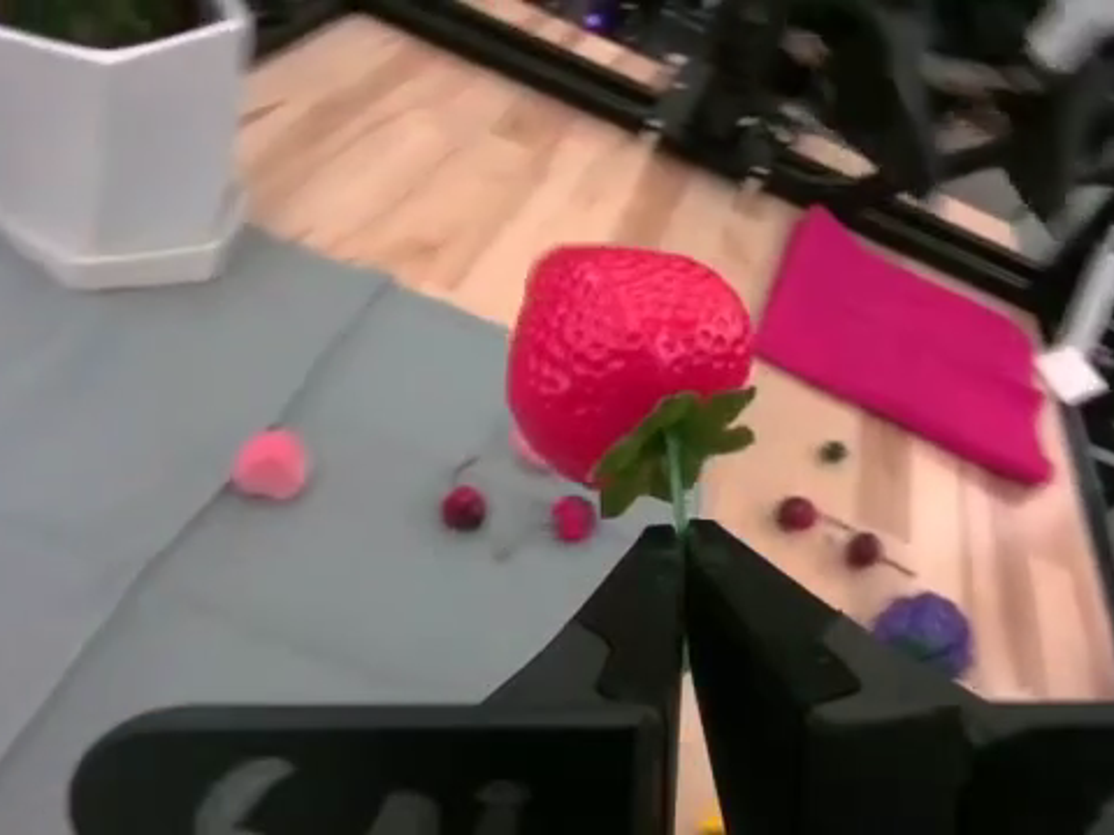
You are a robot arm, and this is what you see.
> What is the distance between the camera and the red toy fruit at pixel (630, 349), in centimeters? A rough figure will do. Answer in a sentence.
In camera coordinates, the red toy fruit at pixel (630, 349) has a depth of 11 centimeters.
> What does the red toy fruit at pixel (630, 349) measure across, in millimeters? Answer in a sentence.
A gripper closing on the red toy fruit at pixel (630, 349) needs an opening of about 39 millimeters.
